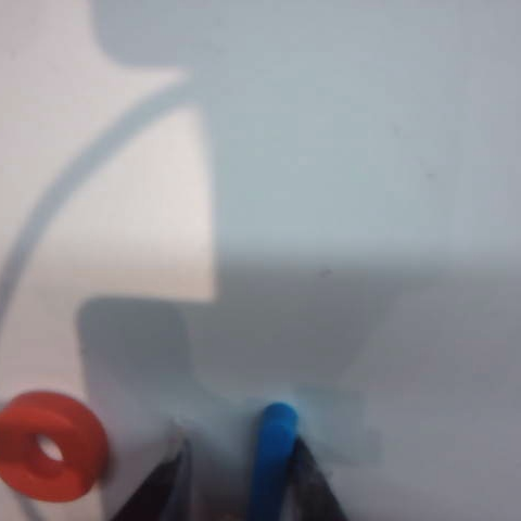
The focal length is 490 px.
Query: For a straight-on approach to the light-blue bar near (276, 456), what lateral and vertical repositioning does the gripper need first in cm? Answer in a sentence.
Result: You'd go 0.7 cm to the right and 0.2 cm down.
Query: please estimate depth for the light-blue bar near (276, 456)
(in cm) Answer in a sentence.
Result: Its depth is about 9.7 cm.
